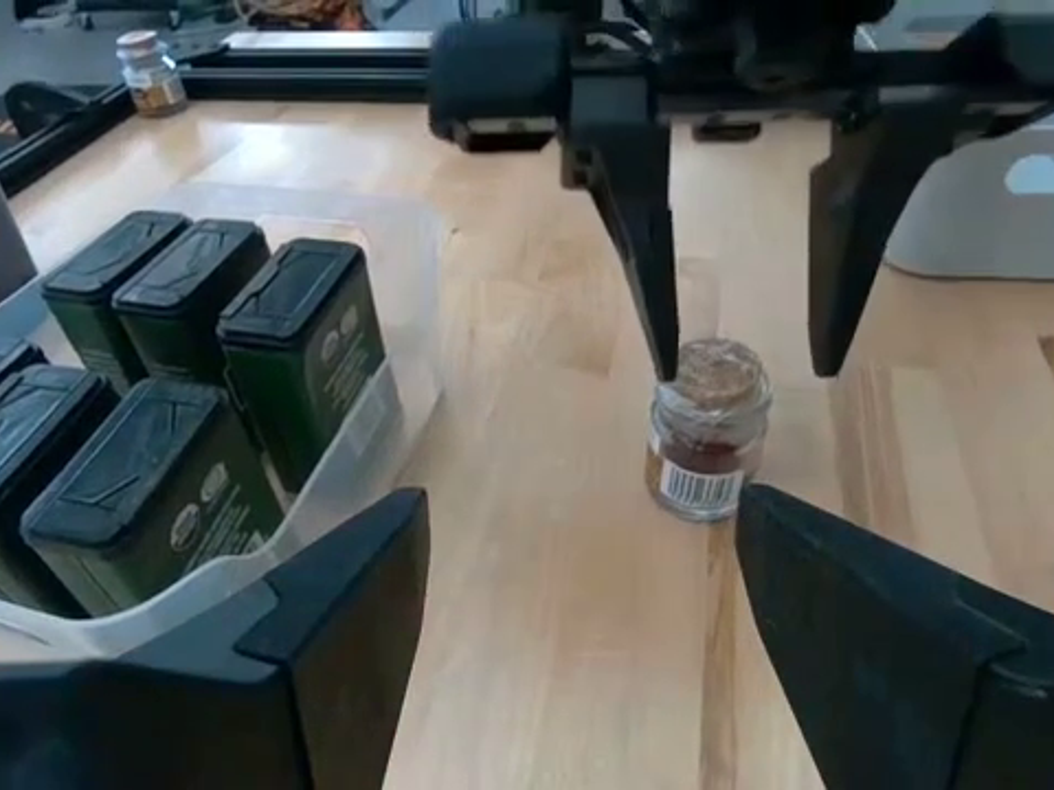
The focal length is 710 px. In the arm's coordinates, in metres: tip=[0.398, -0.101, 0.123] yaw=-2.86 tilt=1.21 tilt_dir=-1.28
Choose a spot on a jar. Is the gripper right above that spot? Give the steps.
Jar: at (710, 407)
Where the gripper would land: below the image
Error right in the image ≈ 0.052 m
Error up in the image ≈ 0.101 m
Image right, in the arm's axes = (cos(yaw), sin(yaw)) = (cos(-2.86), sin(-2.86)) = (-0.961, -0.278)
Image up, in the arm's axes = (-sin(yaw), cos(yaw)) = (0.278, -0.961)
Move = error right × image right + error up × image up = 0.052 × (-0.961, -0.278) + 0.101 × (0.278, -0.961) = (-0.022, -0.112) m
Goal = tip + move = (0.398, -0.101) + (-0.022, -0.112) = (0.376, -0.213) m
Distance to move = √((-0.022)² + (-0.112)²) = 0.114 m
Lined up (within 0.02 m)? 0.114 ≥ 0.02, so no
